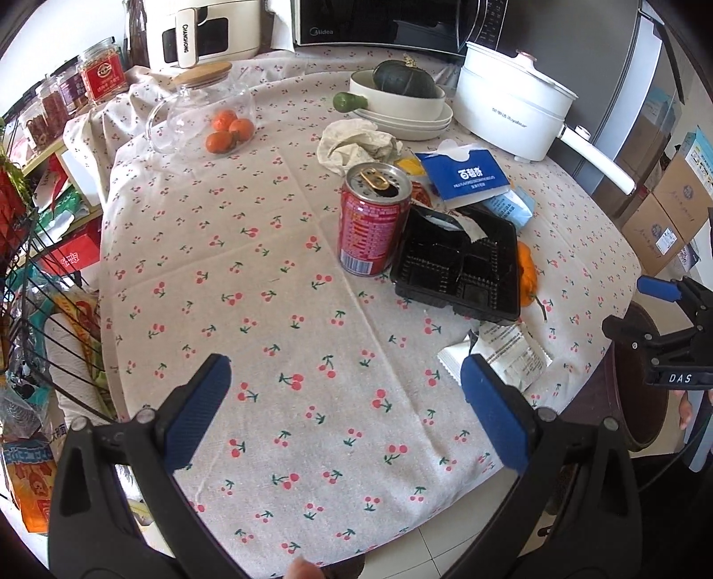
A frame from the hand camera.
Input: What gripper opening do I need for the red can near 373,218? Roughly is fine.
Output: Maybe 5 cm.
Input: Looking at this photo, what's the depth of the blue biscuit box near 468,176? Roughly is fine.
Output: The depth is 23 cm.
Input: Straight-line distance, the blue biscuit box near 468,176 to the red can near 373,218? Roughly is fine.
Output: Just about 12 cm.
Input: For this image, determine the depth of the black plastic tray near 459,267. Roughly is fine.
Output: 23 cm or so.
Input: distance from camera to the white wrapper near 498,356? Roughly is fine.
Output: Roughly 18 cm from the viewpoint.
